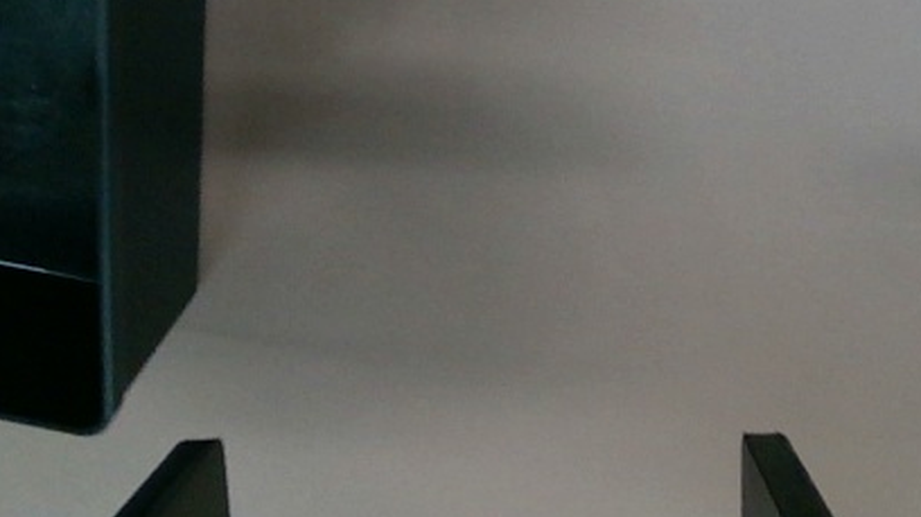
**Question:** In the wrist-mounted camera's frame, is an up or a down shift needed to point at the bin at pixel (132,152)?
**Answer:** up

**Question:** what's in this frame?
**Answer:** Part of a dark, open container at the upper left on a plain greyish-beige surface, with two dark gripper tips at the bottom edge.

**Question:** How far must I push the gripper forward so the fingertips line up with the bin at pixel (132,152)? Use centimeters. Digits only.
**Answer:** 19.3

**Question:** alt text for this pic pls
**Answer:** Dark container beside gripper fingertips

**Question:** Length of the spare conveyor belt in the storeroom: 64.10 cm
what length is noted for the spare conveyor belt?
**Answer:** 64.10 cm

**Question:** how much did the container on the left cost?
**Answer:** Can't tell from the photo.

